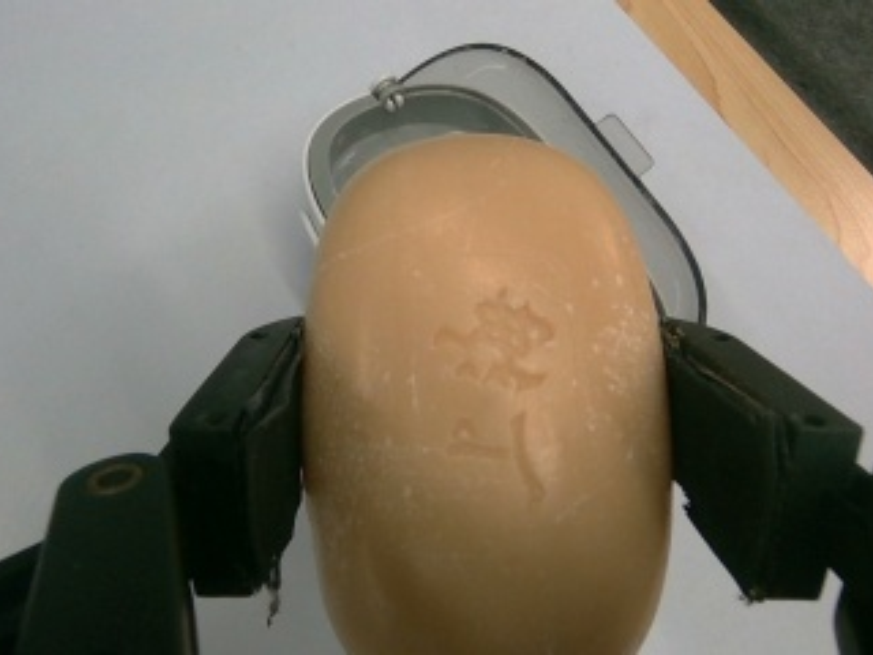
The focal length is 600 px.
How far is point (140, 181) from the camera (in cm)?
22.2
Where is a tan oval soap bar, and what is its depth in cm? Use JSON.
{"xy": [486, 440], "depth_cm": 7.5}
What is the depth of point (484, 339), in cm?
7.8
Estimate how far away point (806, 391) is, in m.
0.07
